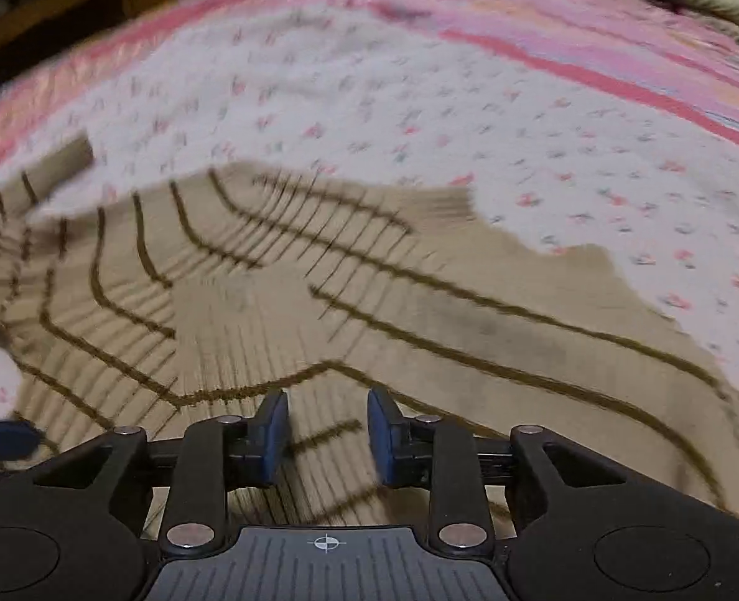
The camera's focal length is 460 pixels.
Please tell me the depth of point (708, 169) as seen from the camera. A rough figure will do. roughly 12 inches
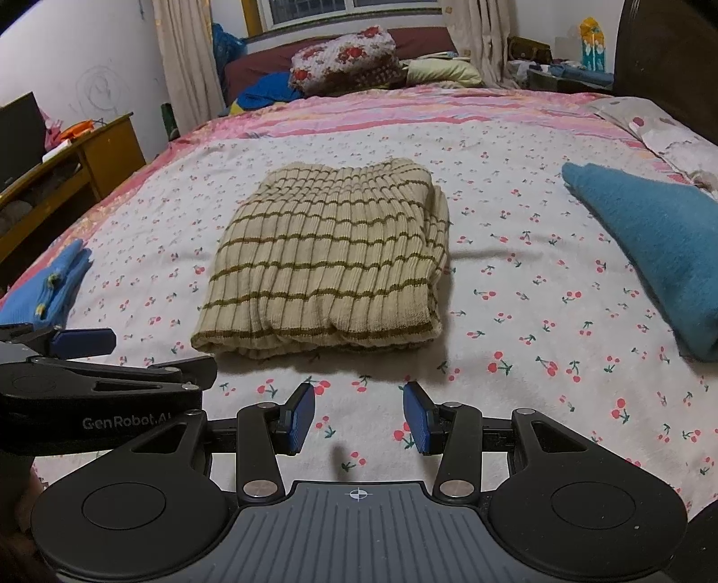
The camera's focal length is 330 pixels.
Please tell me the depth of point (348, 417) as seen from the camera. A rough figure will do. roughly 8 inches
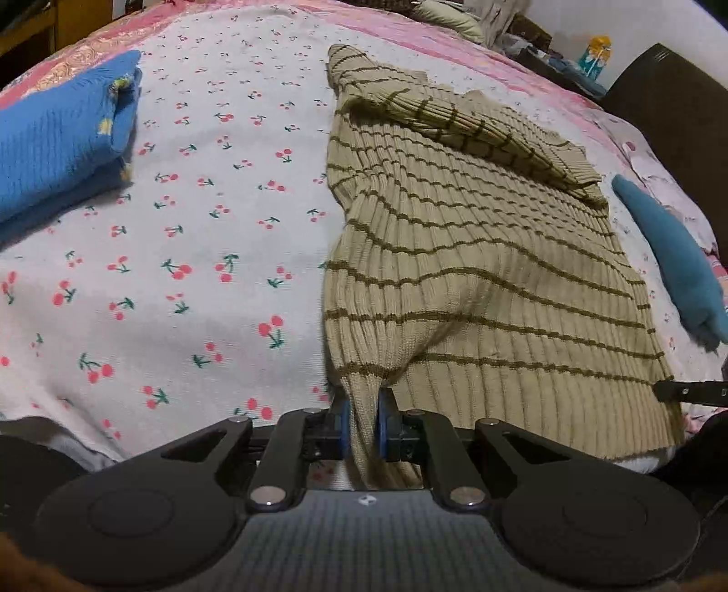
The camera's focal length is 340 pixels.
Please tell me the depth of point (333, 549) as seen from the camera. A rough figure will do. roughly 2 inches
